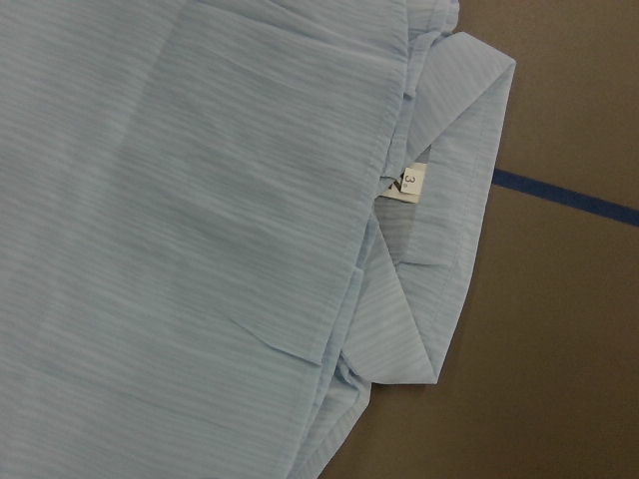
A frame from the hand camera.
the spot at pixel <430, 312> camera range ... 27.0 cm
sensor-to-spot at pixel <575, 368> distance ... 27.2 cm
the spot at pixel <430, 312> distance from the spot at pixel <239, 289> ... 11.2 cm
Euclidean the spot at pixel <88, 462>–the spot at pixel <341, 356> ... 15.1 cm
